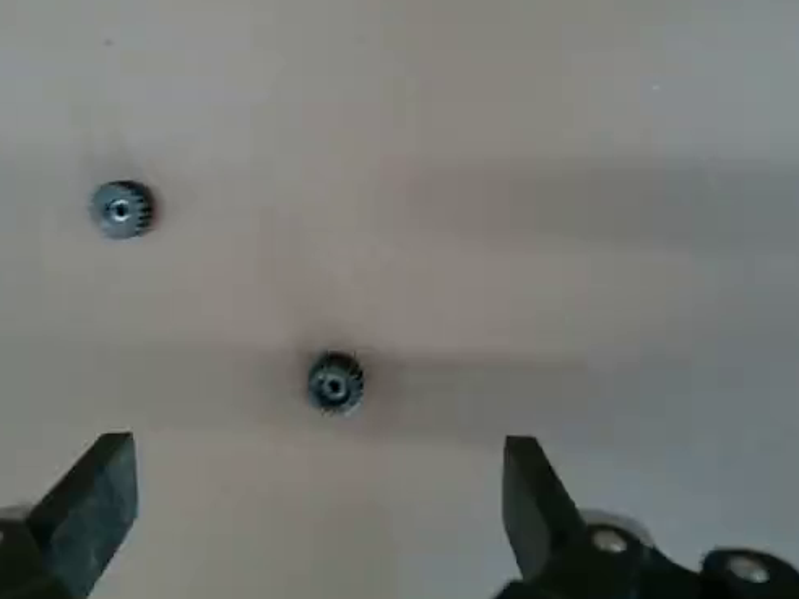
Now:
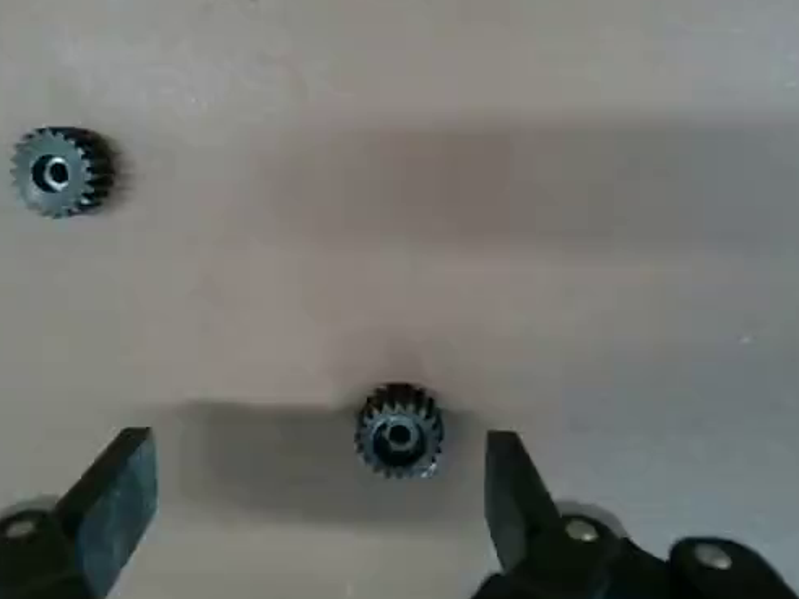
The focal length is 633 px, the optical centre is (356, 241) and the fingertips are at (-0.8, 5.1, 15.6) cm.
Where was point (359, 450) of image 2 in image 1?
[306, 396]
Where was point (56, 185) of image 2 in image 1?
[119, 218]
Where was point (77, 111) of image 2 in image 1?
[134, 170]
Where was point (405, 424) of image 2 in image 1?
[337, 379]
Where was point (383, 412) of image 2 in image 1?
[323, 372]
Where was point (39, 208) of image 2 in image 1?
[108, 232]
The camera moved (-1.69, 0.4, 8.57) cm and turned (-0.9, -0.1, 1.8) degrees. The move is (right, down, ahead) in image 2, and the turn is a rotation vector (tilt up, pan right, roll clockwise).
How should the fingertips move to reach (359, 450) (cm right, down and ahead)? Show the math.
Same point in image 1: (306, 396)
Lens distortion: small
With the camera's turn undone = (306, 396) rotated by (0.9, 0.1, -1.8) degrees = (312, 387)
Shift in y = 387 − 450 = -63 px
Pixels from centre = 387 − 241 = 146 px
Depth = (focal length × move down − pixels from centre × move ahead) ÷ shift = (633 × 0.4 − 146 × 8.57) ÷ (-63) = (253.2 − 1251.22) ÷ (-63) = -998.02 ÷ (-63) = 15.8 cm
Right of the camera = (x − centre x) × depth ÷ focal length = (359 − 356) × 15.8 ÷ 633 = 0.1 cm
Down from the camera = (y − centre y) × depth ÷ focal length = (450 − 241) × 15.8 ÷ 633 = 5.2 cm
Offset = (right, down, depth) − fingertips = (0.1, 5.2, 15.8) − (-0.8, 5.1, 15.6) = (0.9, 0.1, 0.2) cm
Between the fingers? yes
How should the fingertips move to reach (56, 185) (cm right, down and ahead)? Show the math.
Same point in image 1: (119, 218)
Lens distortion: small
With the camera's turn undone = (119, 218) rotated by (0.9, 0.1, -1.8) degrees = (119, 215)
Shift in x = 119 − 56 = 63 px
Pixels from centre = 119 − 356 = -237 px
Depth = (focal length × move right − pixels from centre × move ahead) ÷ shift = (633 × (-1.69) − (-237) × 8.57) ÷ 63 = (-1069.77 − (-2031.09)) ÷ 63 = 961.32 ÷ 63 = 15.3 cm
Right of the camera = (x − centre x) × depth ÷ focal length = (56 − 356) × 15.3 ÷ 633 = -7.3 cm
Down from the camera = (y − centre y) × depth ÷ focal length = (185 − 241) × 15.3 ÷ 633 = -1.4 cm
Offset = (right, down, depth) − fingertips = (-7.3, -1.4, 15.3) − (-0.8, 5.1, 15.6) = (-6.5, -6.5, -0.3) cm
Between the fingers? no
